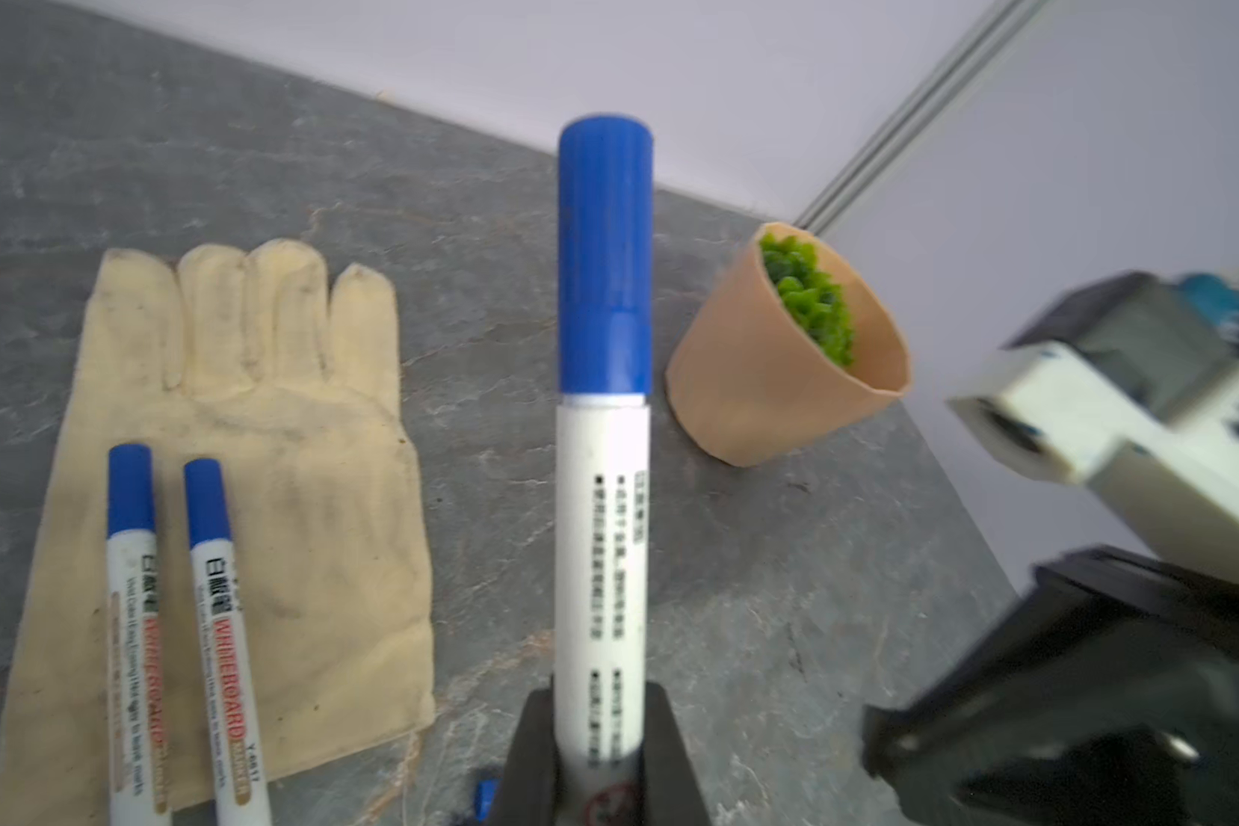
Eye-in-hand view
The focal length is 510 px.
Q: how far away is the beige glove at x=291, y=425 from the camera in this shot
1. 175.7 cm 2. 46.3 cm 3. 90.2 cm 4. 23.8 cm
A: 4. 23.8 cm
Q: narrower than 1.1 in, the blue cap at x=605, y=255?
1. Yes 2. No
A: 1. Yes
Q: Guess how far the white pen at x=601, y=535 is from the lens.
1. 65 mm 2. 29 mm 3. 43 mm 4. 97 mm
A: 1. 65 mm
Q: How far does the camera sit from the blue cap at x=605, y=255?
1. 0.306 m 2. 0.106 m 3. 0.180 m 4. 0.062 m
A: 4. 0.062 m
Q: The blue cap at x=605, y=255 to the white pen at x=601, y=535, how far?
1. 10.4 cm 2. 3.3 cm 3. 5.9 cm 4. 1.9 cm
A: 2. 3.3 cm
